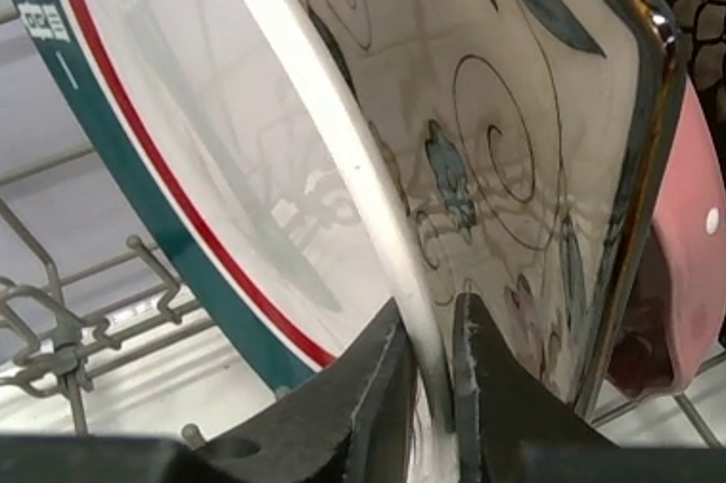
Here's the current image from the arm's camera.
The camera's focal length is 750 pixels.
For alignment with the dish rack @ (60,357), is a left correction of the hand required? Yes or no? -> Yes
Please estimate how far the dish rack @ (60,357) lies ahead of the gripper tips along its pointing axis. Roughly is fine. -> Estimated 0.07 metres.
